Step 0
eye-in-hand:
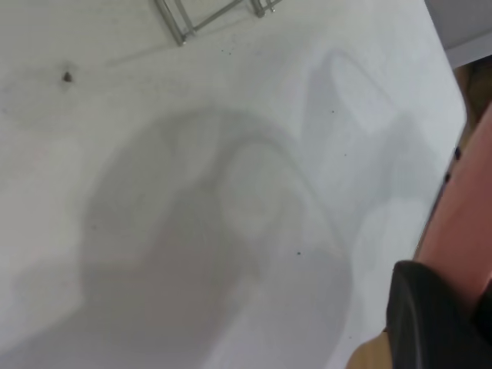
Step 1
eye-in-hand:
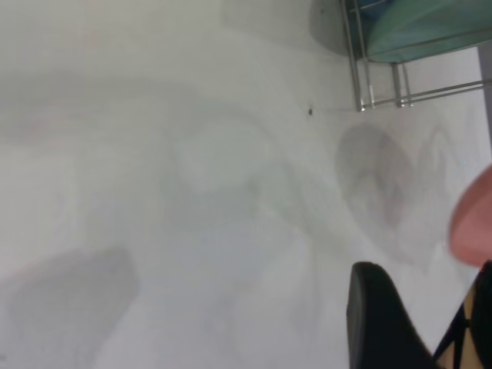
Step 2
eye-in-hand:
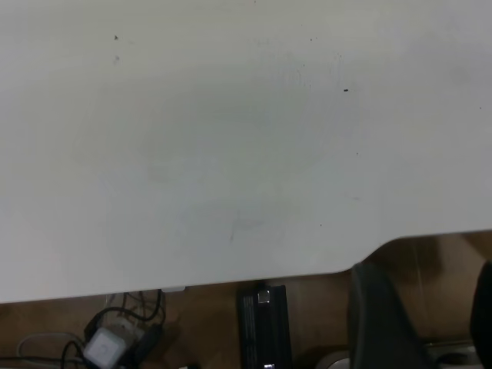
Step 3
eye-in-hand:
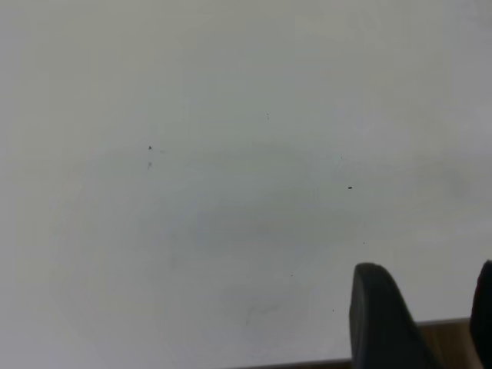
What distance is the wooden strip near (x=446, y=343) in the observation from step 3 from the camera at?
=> 40.7 centimeters
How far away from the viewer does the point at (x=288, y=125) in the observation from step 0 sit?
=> 32.5 centimeters
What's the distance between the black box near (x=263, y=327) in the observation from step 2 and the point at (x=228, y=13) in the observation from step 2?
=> 97.8 centimeters
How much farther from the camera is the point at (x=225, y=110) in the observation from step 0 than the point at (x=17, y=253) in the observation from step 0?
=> 10.2 centimeters
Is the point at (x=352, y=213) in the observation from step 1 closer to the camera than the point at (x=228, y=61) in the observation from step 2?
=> Yes
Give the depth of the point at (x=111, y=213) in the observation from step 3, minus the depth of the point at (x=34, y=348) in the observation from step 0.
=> 29.3 centimeters
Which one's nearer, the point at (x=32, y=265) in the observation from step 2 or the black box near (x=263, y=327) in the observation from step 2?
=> The point at (x=32, y=265) in the observation from step 2
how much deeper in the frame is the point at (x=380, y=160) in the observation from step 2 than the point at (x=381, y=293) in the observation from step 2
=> 30.5 centimeters
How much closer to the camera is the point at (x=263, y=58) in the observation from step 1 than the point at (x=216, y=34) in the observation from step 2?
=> 15.1 centimeters
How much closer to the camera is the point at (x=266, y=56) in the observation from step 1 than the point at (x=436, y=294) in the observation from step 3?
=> 13.8 centimeters
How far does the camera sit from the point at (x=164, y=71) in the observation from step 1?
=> 21.7 centimeters
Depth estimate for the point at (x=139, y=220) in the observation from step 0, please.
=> 21.8 centimeters
